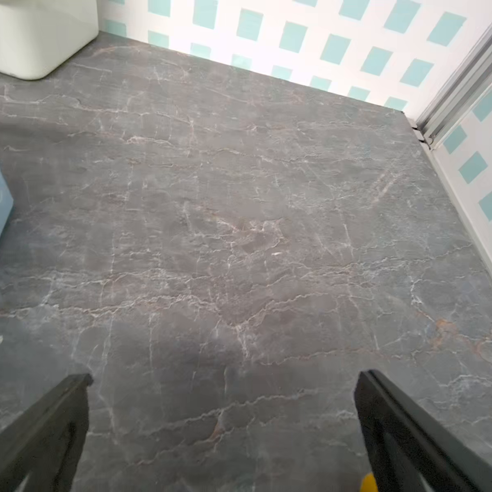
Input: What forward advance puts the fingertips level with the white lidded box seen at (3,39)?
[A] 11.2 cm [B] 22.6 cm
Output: [B] 22.6 cm
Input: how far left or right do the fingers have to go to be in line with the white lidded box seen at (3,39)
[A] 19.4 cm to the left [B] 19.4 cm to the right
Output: [A] 19.4 cm to the left
